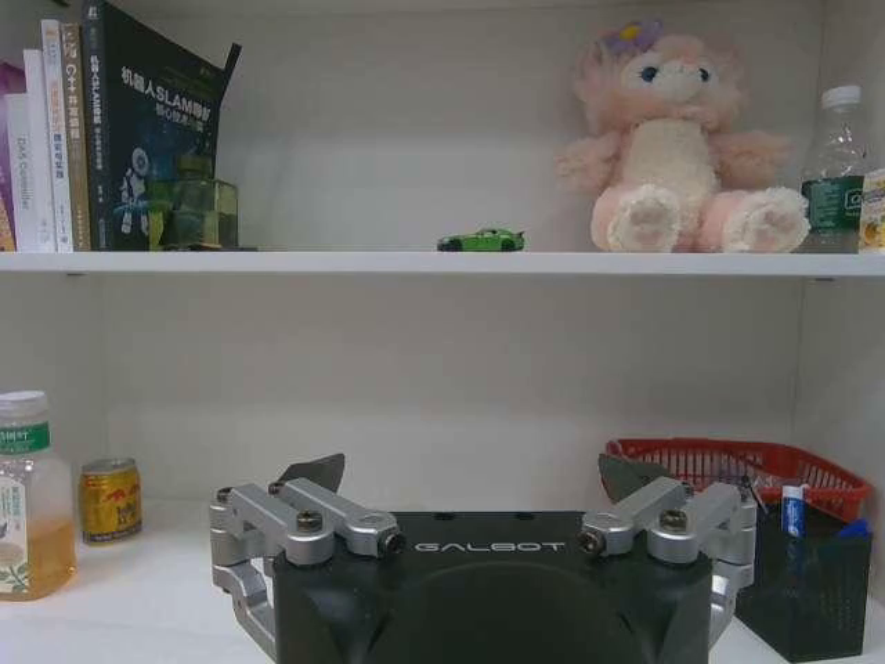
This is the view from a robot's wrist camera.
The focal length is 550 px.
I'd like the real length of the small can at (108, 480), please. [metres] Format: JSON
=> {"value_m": 0.097}
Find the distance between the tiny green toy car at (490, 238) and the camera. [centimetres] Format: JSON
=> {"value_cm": 50.4}
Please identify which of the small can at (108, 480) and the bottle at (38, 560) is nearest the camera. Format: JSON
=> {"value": "bottle"}
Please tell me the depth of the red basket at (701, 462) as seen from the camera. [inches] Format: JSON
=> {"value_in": 28.0}
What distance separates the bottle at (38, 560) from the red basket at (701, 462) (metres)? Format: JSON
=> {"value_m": 0.764}
